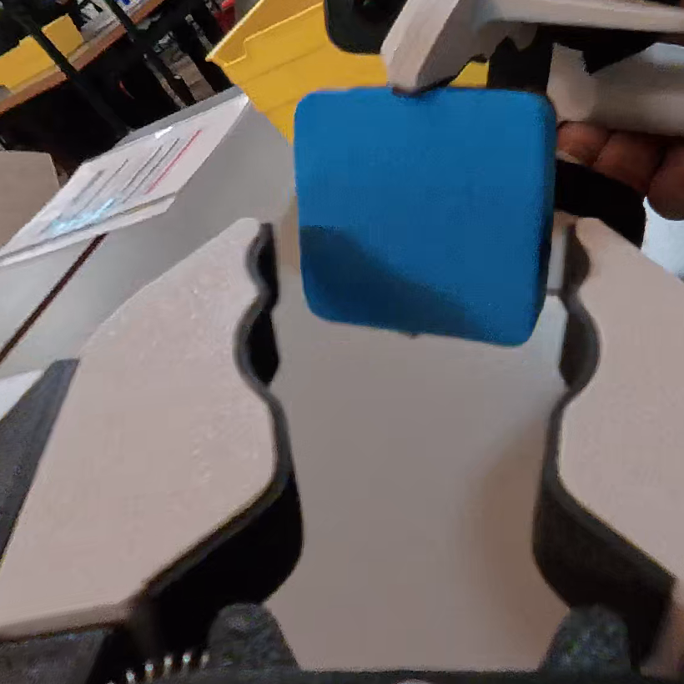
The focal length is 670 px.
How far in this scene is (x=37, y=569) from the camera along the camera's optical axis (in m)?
0.072

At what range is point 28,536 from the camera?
75 mm

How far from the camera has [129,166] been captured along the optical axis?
30.12 inches

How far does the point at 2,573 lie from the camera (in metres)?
0.073

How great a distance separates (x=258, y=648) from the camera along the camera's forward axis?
2.47 inches

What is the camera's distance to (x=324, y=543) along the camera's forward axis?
251 mm

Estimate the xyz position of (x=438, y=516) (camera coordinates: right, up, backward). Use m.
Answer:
(0.035, -0.056, -0.230)

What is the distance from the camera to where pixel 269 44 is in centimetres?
42.2

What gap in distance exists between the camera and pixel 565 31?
164 mm

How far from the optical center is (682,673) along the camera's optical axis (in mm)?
65
